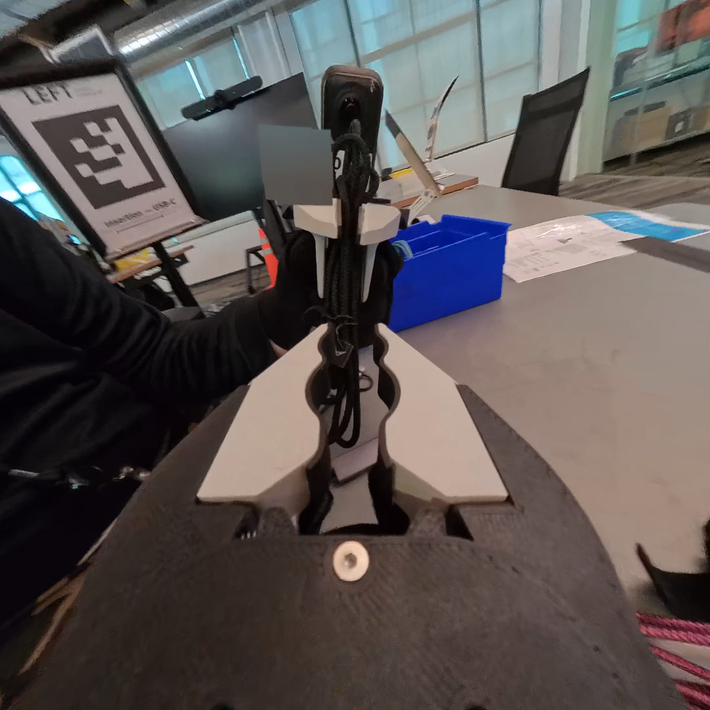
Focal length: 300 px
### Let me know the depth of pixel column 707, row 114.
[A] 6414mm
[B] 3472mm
B

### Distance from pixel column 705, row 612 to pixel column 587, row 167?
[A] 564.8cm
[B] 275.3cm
A

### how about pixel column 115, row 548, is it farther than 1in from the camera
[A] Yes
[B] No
A

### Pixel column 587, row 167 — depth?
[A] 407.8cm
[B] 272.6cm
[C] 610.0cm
A

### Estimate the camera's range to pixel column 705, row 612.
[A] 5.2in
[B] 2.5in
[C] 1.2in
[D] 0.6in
A

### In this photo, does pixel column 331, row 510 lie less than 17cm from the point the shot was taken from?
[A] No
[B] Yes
A

